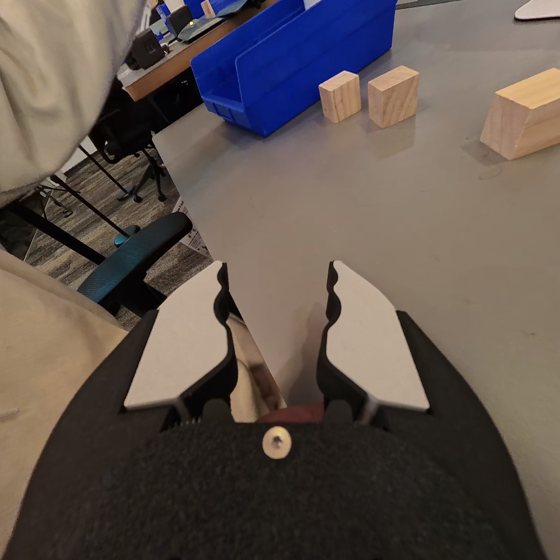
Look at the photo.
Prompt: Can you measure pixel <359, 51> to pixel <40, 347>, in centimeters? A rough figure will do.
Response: 55 cm

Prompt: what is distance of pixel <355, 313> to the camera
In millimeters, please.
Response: 89 mm

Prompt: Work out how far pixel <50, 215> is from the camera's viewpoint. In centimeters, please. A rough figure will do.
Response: 300 cm

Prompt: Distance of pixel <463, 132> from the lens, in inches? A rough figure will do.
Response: 9 in

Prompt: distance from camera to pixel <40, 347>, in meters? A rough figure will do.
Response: 0.21 m

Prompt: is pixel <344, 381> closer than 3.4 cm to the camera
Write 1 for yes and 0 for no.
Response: 0

